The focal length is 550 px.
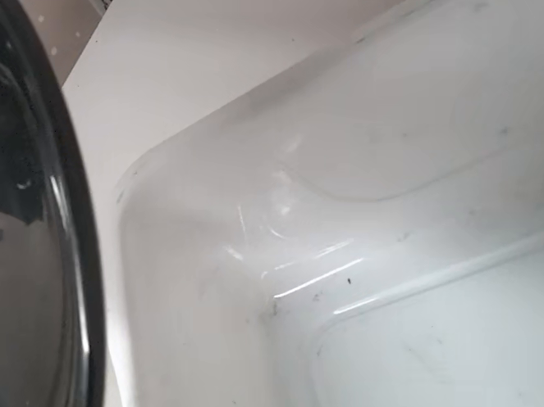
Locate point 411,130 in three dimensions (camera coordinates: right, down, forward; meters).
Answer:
(0.066, -0.034, 0.327)

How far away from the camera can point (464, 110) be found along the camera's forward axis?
0.327 m

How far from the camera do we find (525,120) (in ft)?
1.131

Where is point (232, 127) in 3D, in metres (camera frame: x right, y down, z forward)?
(-0.023, -0.036, 0.295)

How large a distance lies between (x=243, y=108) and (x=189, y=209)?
0.062 m

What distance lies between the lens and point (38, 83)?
0.310 ft

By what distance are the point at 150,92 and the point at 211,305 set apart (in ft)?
0.951

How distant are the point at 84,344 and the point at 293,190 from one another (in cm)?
25.2

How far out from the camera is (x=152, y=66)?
0.587 metres

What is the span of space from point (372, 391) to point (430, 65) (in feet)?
0.559

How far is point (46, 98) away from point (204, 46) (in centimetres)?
49.0

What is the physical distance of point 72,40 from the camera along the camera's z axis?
72.0 centimetres

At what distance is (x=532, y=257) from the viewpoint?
0.356 metres

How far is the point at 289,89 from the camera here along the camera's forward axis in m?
0.290

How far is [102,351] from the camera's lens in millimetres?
90

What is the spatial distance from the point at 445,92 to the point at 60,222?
0.255 m

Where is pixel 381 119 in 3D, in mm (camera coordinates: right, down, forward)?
(50, -38, 315)

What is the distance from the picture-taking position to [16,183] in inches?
4.48
